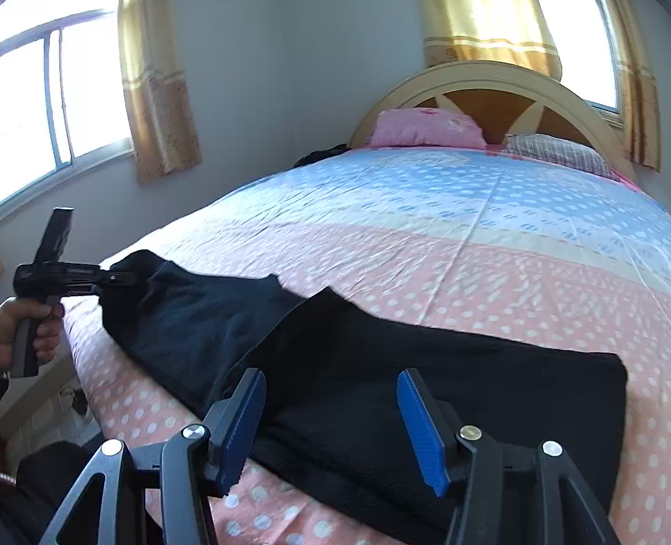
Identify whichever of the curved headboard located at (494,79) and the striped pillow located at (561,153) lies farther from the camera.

curved headboard

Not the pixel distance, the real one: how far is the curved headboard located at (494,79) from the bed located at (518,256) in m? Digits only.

1.609

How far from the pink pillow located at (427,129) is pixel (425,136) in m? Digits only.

0.040

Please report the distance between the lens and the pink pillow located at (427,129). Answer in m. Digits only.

1.285

